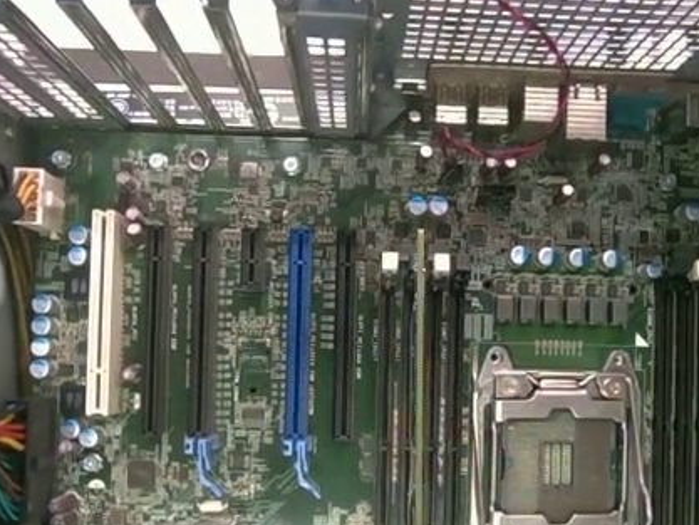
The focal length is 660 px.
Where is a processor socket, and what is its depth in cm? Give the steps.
Pixel: (554, 458)
Opposite edges: (473, 462), (642, 462)
Size in pixels = 642 - 473 = 169 px
Real size: about 7.7 cm
Distance = focal length * real size / size in pixels = 660 * 7.7 / 169 = 30.1 cm
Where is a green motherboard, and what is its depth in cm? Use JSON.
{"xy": [255, 383], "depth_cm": 29.3}
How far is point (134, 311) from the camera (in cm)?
29.0
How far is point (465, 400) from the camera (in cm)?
29.6
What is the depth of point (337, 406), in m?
0.29
